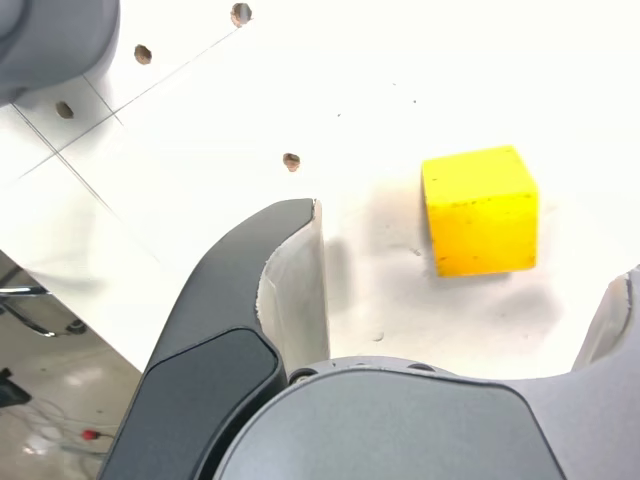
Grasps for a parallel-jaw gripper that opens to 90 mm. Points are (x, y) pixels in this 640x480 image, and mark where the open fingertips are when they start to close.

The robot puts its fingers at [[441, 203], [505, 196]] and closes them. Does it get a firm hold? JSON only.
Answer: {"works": false, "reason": "too_narrow"}

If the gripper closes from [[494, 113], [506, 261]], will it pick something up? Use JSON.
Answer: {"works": true}

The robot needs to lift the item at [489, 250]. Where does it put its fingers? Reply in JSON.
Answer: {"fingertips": [[405, 211], [547, 188]]}

